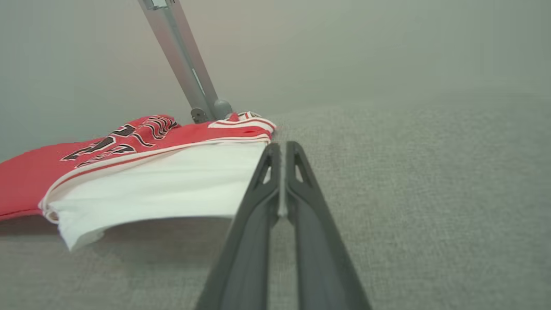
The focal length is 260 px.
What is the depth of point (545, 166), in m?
0.169
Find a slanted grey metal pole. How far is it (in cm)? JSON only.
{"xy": [170, 31], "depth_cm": 54.3}
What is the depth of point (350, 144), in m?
0.219
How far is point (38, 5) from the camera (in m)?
0.511
